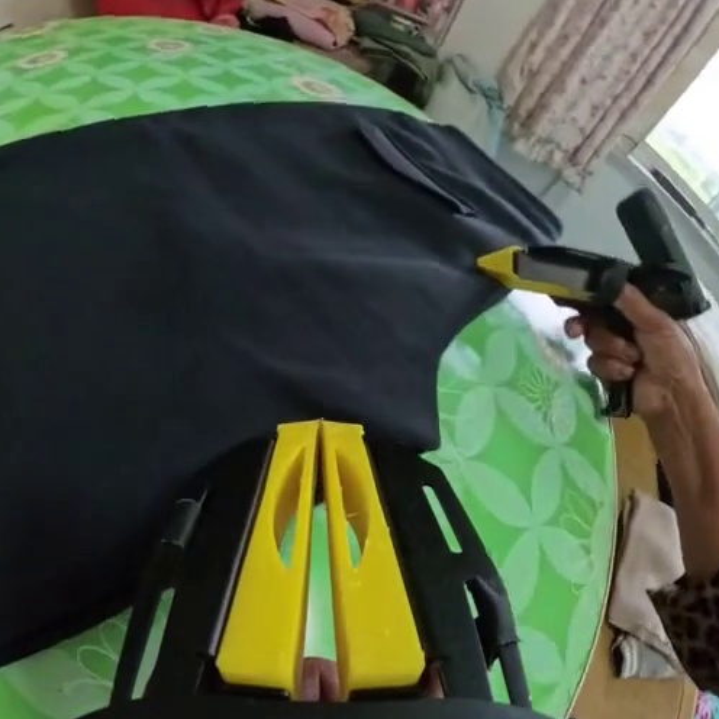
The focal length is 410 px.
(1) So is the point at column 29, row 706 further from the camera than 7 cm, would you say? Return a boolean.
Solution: True
